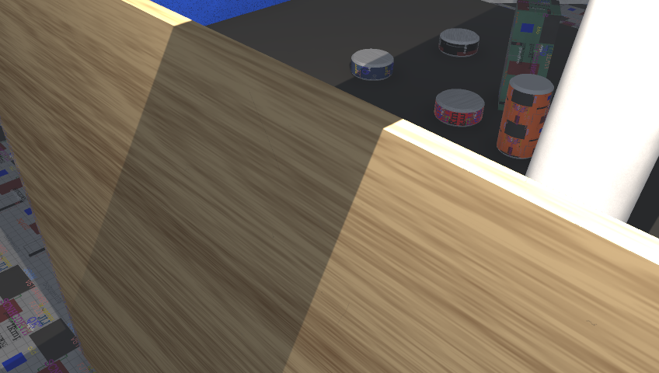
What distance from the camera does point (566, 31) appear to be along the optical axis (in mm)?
1412

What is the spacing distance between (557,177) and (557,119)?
4.1 cm

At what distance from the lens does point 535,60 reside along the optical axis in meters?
1.024

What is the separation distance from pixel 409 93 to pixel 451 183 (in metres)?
0.797

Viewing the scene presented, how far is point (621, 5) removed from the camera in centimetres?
36.3

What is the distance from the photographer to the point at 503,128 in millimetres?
952

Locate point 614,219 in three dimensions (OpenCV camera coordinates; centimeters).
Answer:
(15.2, 1.8, 31.9)

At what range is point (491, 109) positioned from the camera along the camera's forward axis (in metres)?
1.094

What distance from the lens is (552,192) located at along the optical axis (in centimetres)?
33.8

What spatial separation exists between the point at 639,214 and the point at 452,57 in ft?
1.859

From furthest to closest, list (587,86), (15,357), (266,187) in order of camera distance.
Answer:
(15,357), (266,187), (587,86)

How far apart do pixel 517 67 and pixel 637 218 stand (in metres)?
0.338

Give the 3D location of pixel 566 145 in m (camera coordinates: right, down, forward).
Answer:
(0.162, -0.028, 0.409)

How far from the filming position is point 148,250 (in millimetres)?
848

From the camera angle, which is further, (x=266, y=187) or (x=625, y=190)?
(x=266, y=187)

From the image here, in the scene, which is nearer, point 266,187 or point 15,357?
point 266,187

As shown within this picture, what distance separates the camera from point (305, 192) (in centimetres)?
49.1

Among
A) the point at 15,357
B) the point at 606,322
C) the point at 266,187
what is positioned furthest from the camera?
the point at 15,357

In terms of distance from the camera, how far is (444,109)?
1.033m

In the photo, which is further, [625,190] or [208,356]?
[208,356]

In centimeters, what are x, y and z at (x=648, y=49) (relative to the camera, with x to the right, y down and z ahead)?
(19.3, -8.3, 36.2)

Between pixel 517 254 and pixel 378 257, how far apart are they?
0.126 metres

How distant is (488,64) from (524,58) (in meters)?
0.232
